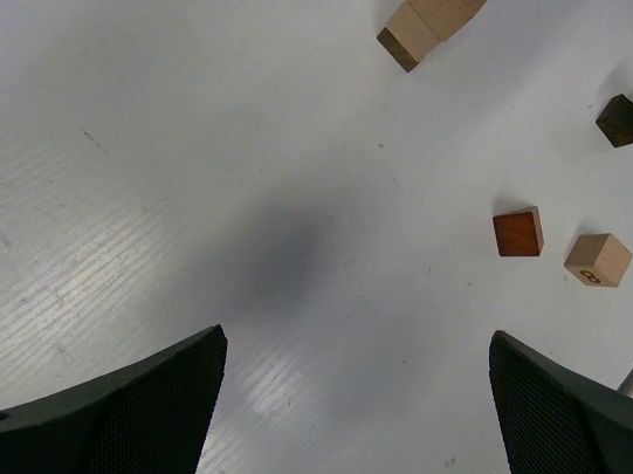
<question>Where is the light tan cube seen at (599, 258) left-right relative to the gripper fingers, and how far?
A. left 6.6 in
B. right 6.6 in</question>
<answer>B</answer>
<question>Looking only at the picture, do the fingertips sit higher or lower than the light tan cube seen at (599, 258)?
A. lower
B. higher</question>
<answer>A</answer>
